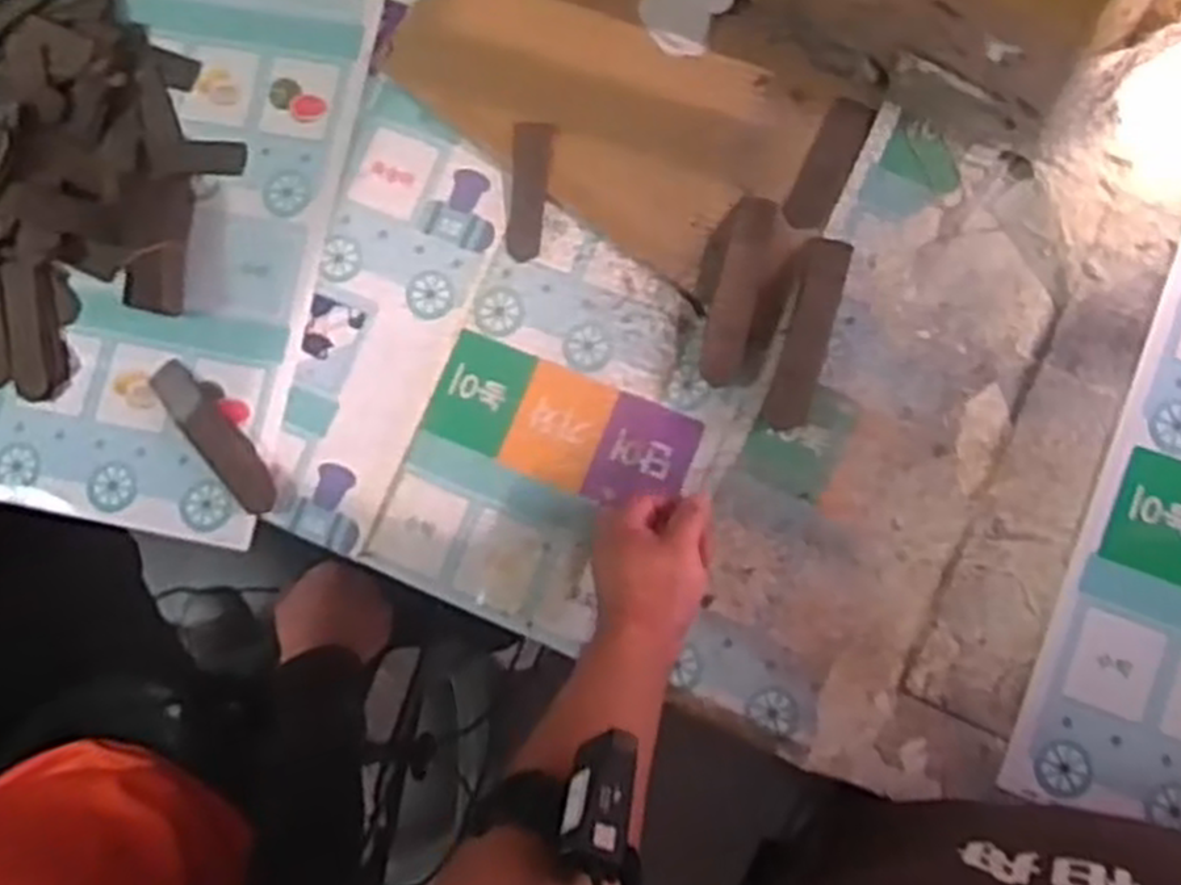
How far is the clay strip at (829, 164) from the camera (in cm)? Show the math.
Edge pixels: (858, 102), (798, 229)
Real size ≈ 10.6 cm
Size in the image = √((858 − 798)² + (229 − 102)²) = 140 px
Focal length ≈ 1030 px
Depth = focal length × real size ÷ size in the image = 1030 × 10.6 ÷ 140 = 78.0 cm
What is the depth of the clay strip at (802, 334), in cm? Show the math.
Edge pixels: (824, 237), (780, 432)
Real size ≈ 14.5 cm
Size in the image = √((824 − 780)² + (432 − 237)²) = 200 px
Depth = focal length × real size ÷ size in the image = 1030 × 14.5 ÷ 200 = 74.7 cm
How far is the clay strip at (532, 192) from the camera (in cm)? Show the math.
Edge pixels: (534, 122), (523, 262)
Real size ≈ 10.8 cm
Size in the image = √((534 − 523)² + (262 − 122)²) = 140 px
Depth = focal length × real size ÷ size in the image = 1030 × 10.8 ÷ 140 = 79.5 cm
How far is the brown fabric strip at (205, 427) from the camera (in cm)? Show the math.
Edge pixels: (165, 362), (270, 511)
Real size ≈ 13.9 cm
Size in the image = √((270 − 165)² + (511 − 362)²) = 182 px
Depth = focal length × real size ÷ size in the image = 1030 × 13.9 ÷ 182 = 78.7 cm
